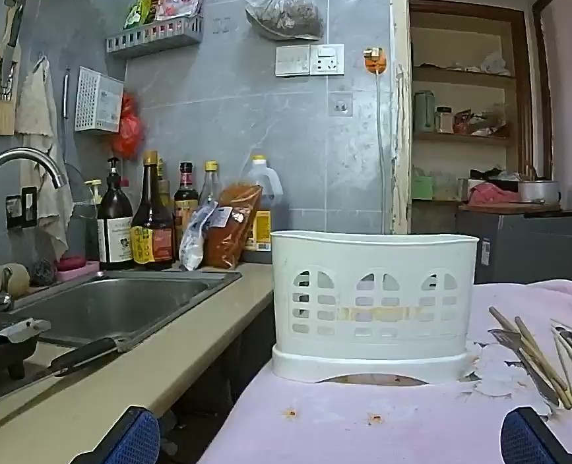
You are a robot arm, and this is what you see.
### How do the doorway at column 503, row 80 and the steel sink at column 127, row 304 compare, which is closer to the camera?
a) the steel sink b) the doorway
a) the steel sink

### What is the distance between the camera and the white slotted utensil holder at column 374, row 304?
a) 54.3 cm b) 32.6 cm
b) 32.6 cm

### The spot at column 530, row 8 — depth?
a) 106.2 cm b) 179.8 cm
b) 179.8 cm

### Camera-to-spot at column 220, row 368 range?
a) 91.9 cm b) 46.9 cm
b) 46.9 cm

